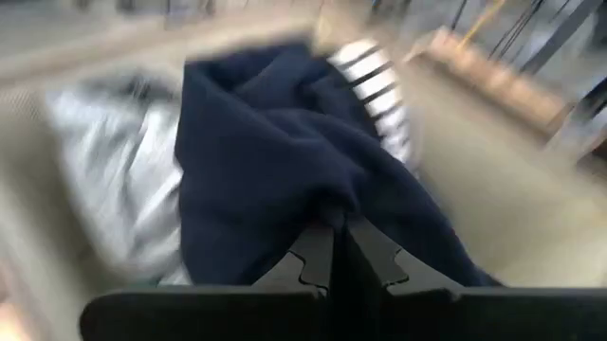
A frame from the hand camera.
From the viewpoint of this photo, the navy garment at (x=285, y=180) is 0.10m away.
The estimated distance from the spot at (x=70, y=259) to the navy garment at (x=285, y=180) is 0.14m.
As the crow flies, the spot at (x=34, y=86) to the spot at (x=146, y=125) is 0.06m.
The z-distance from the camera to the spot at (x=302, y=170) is 0.10m.
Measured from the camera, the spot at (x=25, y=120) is 0.18m away.
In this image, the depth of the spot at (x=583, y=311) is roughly 0.04m.
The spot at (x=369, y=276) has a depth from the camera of 0.07m.
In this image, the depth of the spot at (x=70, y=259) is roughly 0.16m.
